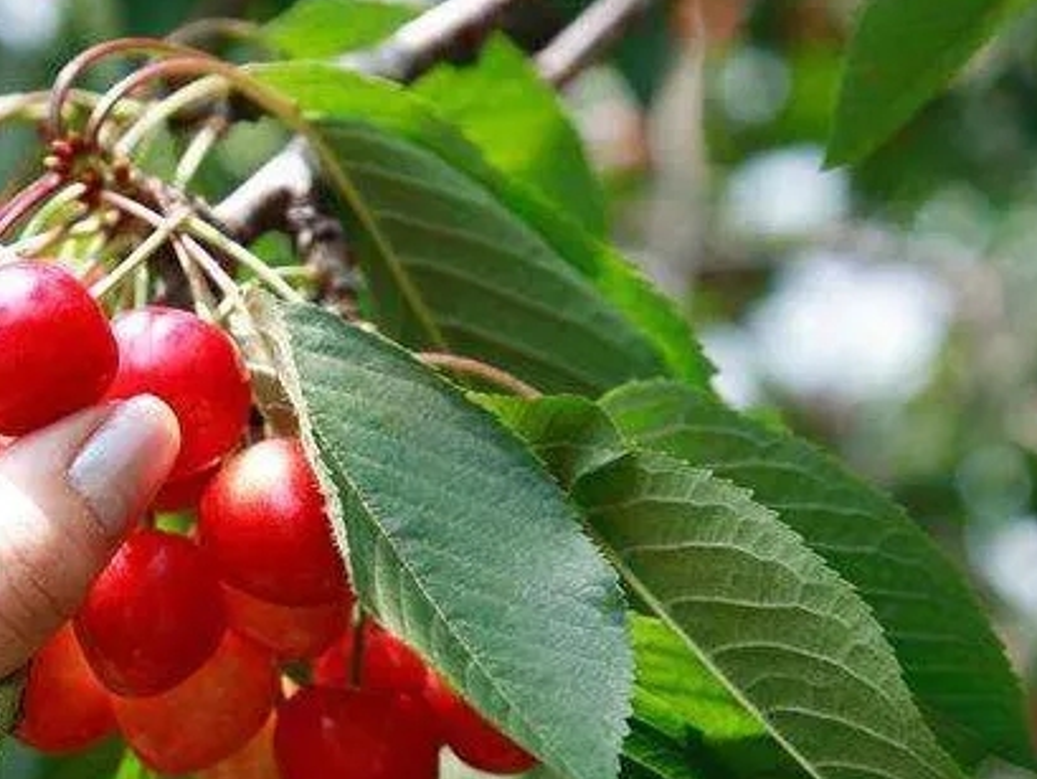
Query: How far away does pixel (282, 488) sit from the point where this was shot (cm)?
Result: 46.3 cm
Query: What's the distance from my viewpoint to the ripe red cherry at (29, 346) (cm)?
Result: 46.0 cm
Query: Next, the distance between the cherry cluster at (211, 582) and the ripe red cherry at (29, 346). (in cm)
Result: 4.0 cm
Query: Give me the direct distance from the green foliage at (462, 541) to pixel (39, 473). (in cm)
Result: 5.5 cm
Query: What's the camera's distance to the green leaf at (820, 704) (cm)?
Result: 45.0 cm
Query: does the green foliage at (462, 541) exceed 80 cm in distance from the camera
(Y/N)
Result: N
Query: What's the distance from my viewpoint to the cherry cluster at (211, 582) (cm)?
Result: 47.3 cm
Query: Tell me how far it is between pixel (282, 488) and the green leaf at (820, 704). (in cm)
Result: 7.0 cm
